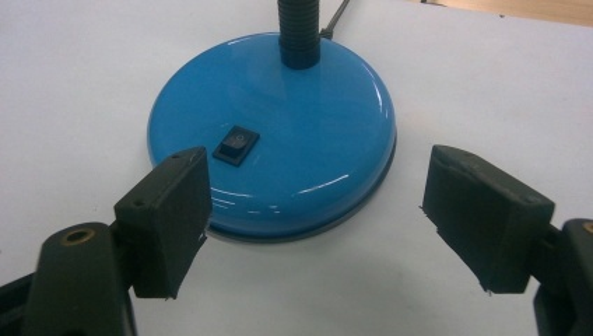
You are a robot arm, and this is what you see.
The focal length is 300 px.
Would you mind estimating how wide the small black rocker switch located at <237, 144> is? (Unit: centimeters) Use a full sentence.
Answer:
The small black rocker switch located at <237, 144> measures 1.5 cm across.
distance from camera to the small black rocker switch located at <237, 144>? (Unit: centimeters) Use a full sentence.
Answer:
In camera coordinates, the small black rocker switch located at <237, 144> has a depth of 14.8 cm.
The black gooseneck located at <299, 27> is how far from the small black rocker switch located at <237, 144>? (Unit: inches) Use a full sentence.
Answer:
The real-world distance between the small black rocker switch located at <237, 144> and the black gooseneck located at <299, 27> is approximately 2.8 in.
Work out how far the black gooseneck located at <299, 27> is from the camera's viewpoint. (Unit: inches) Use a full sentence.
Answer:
The camera is separated from the black gooseneck located at <299, 27> by 6.4 in.
